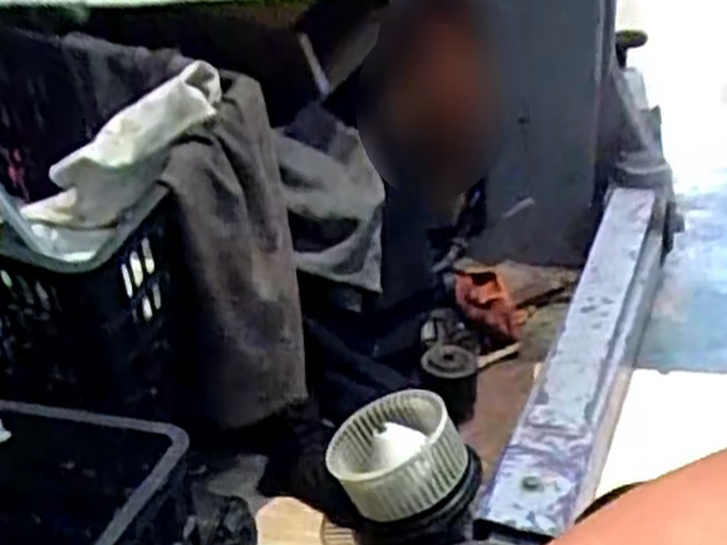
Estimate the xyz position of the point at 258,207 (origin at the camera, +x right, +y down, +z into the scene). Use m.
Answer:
(-0.111, -0.067, 0.970)

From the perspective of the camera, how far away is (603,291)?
4.139 feet

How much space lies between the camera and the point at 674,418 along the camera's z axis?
1355mm

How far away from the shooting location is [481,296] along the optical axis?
4.716ft

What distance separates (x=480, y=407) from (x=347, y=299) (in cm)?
23.8

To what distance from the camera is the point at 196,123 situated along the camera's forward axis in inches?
35.41

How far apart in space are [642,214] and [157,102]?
83.9 cm

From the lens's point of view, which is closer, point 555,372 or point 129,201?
point 129,201

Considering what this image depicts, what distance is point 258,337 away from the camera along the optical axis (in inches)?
40.07

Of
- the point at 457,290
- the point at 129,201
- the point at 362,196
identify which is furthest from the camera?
the point at 457,290

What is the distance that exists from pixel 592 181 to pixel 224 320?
3.836 ft

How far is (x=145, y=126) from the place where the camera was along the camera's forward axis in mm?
881

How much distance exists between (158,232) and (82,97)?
291 millimetres

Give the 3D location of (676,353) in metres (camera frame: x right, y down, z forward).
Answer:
(0.454, 0.118, 1.372)

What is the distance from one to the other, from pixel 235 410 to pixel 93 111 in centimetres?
38.7

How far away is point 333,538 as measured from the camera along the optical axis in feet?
3.48

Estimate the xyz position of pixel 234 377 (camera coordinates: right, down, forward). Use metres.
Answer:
(-0.143, 0.116, 1.021)

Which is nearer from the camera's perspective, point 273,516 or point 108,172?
point 108,172

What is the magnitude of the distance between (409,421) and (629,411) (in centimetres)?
42.9

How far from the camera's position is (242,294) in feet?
3.22

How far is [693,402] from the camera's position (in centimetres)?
136.7

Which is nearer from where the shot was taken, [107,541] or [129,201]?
[107,541]

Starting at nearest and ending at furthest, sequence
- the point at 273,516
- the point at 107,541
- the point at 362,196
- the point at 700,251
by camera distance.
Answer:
the point at 107,541 < the point at 273,516 < the point at 362,196 < the point at 700,251
